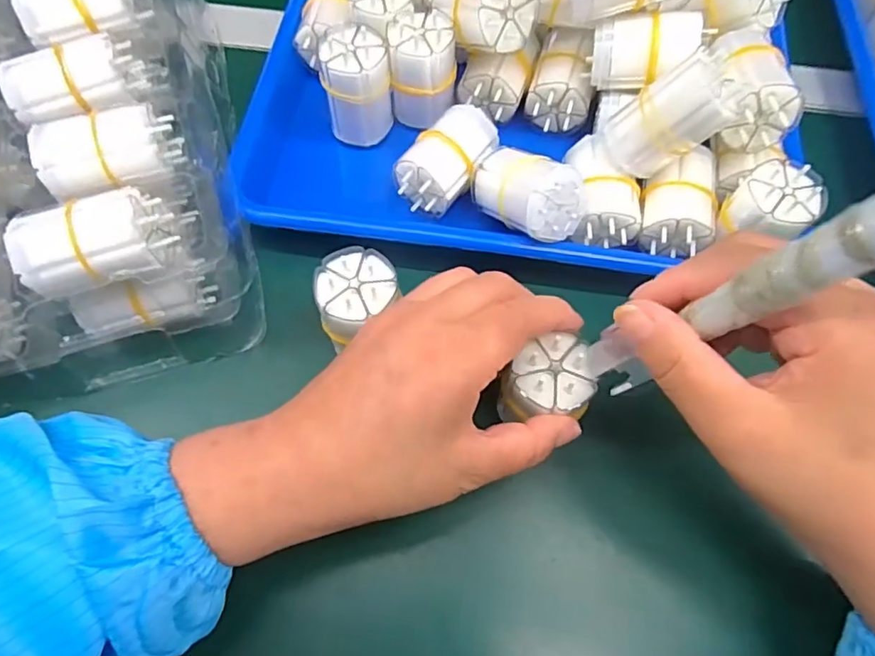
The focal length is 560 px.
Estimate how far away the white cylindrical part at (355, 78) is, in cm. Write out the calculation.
Edges: (350, 24), (361, 147)
Real size ≈ 7.4 cm
Apparent size = √((361 − 350)² + (147 − 24)²) = 123 px
Distance from the camera = focal length × real size / apparent size = 560 × 7.4 / 123 = 33.7 cm
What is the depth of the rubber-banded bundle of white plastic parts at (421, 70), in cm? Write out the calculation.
Edges: (417, 12), (427, 128)
Real size ≈ 7.1 cm
Apparent size = √((427 − 417)² + (128 − 12)²) = 116 px
Distance from the camera = focal length × real size / apparent size = 560 × 7.1 / 116 = 34.3 cm
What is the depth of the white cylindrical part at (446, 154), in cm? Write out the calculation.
Edges: (486, 115), (406, 199)
Real size ≈ 6.8 cm
Apparent size = √((486 − 406)² + (199 − 115)²) = 116 px
Distance from the camera = focal length × real size / apparent size = 560 × 6.8 / 116 = 32.8 cm
